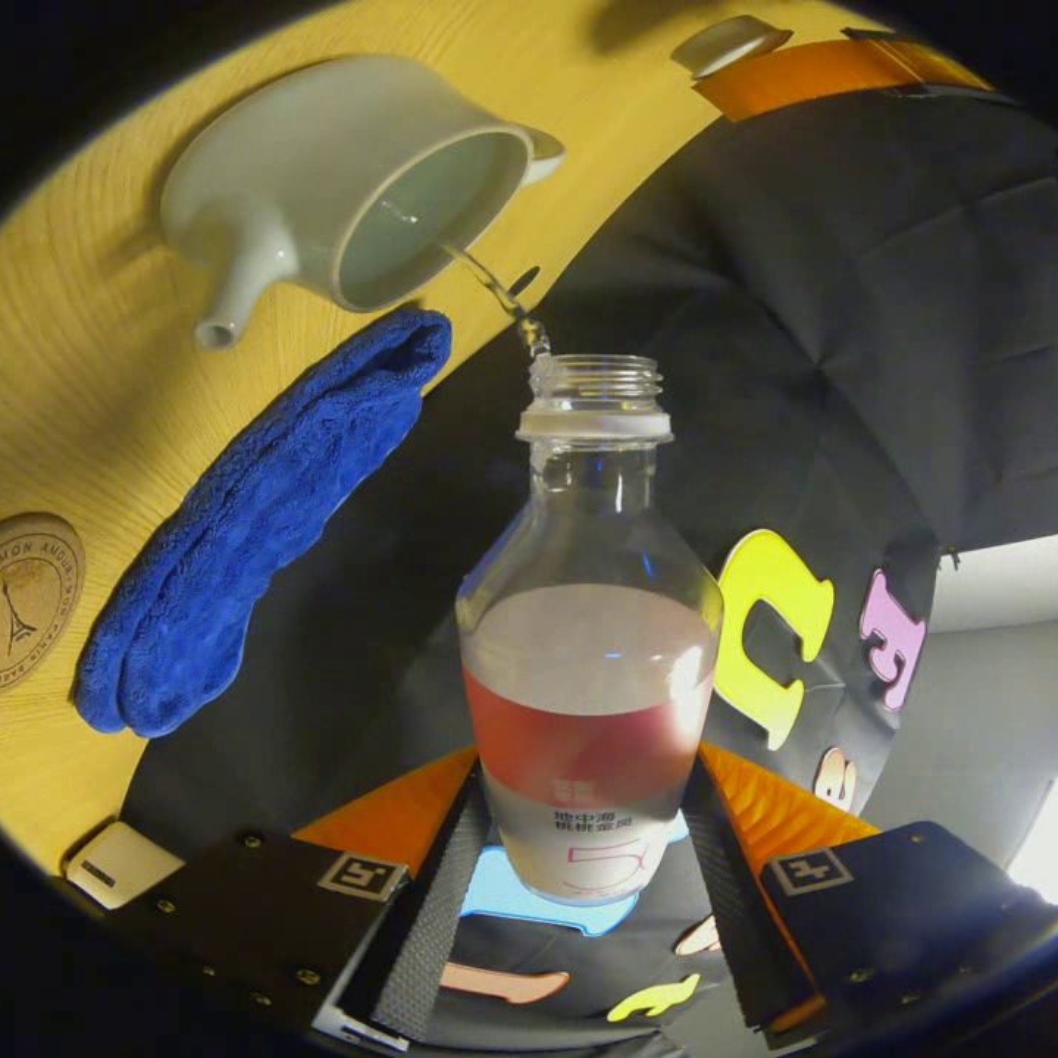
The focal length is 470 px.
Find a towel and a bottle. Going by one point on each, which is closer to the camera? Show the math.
Towel: at (197, 556), depth: about 15.9 cm
Bottle: at (588, 604), depth: about 8.0 cm
Depths: 8.0 < 15.9
Closer to the camera: bottle
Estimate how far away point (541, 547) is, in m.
0.088
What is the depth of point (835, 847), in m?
0.061
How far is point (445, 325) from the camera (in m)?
0.254
